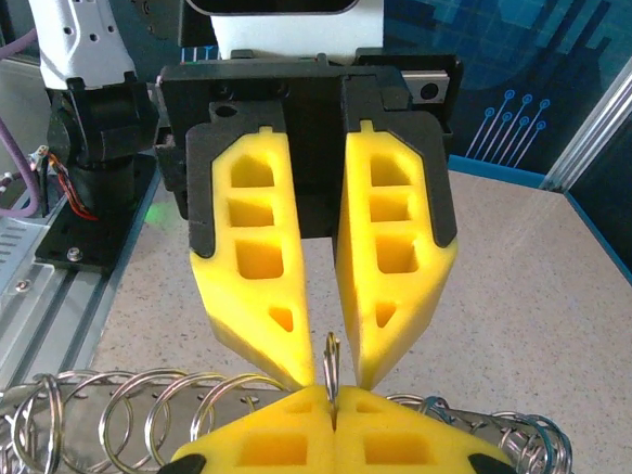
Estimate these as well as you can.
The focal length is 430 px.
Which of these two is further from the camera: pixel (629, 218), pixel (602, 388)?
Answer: pixel (629, 218)
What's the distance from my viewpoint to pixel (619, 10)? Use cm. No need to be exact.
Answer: roughly 66 cm
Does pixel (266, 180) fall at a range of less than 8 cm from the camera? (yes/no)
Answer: no
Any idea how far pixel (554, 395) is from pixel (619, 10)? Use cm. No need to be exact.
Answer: roughly 62 cm
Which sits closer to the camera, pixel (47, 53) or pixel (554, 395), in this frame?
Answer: pixel (47, 53)
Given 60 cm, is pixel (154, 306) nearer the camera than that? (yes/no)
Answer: yes
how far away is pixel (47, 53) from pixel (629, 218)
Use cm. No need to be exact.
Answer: roughly 84 cm
